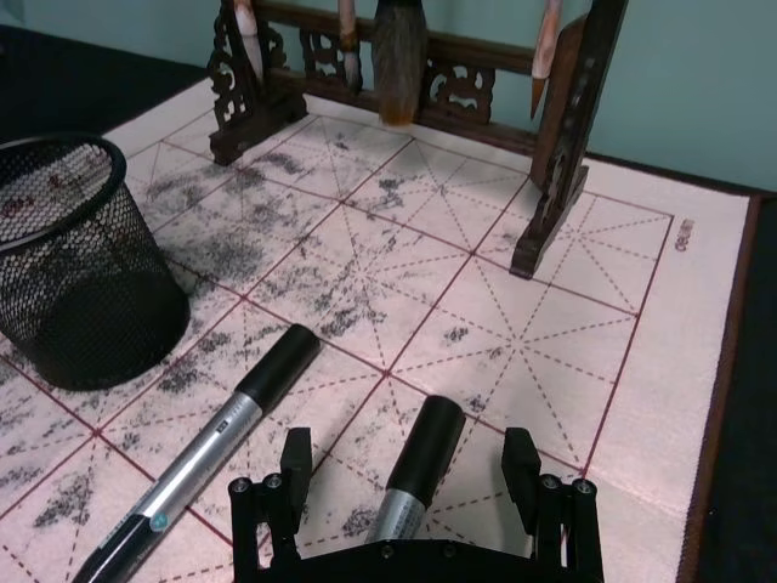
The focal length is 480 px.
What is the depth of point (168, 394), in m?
0.240
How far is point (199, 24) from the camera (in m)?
0.501
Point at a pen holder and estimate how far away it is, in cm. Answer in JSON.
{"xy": [72, 278], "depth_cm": 19.8}
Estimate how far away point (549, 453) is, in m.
0.210
